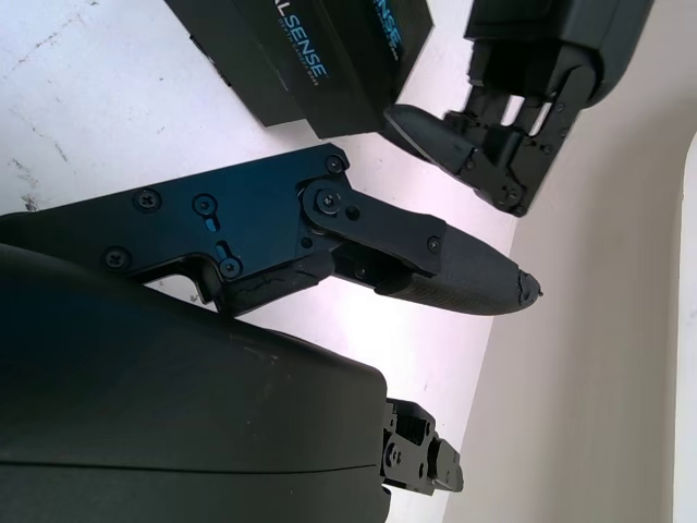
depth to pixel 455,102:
18.8 inches
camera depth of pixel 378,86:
7.7 inches
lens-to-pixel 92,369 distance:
2.1 inches
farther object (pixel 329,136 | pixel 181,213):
pixel 329,136
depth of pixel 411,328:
17.9 inches
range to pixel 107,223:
2.7 inches
